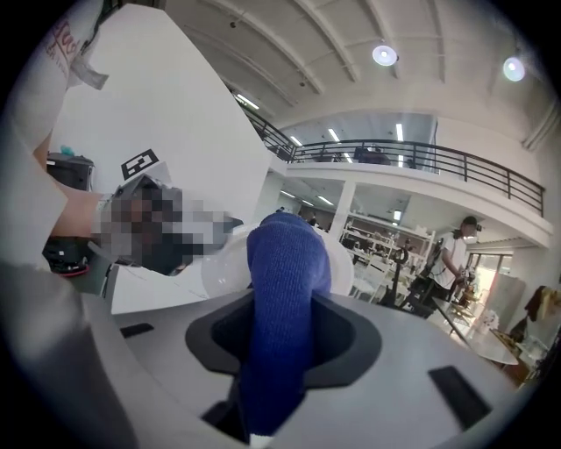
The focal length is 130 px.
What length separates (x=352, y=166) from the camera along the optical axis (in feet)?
9.402

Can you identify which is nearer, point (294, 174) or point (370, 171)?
point (370, 171)

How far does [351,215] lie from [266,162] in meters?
2.234

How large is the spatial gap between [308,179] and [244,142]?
2.614 m

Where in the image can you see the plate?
[224,264]

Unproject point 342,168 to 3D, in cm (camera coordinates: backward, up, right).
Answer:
(-305.6, 142.4, 149.3)

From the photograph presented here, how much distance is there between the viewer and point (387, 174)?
7.746 ft

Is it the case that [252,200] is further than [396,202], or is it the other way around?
[396,202]

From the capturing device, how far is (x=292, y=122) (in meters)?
4.859

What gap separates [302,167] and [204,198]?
123.90 inches

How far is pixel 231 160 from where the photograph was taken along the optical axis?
190.3 cm

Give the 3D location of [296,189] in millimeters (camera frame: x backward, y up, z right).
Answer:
(-5989, 1619, 610)

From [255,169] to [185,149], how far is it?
119.4cm

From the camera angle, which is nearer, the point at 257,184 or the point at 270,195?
the point at 257,184

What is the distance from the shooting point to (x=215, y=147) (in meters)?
1.651

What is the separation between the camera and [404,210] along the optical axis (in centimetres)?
312.6

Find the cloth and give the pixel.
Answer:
[284, 288]

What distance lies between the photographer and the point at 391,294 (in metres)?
1.044

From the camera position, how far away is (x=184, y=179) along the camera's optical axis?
149.2 cm
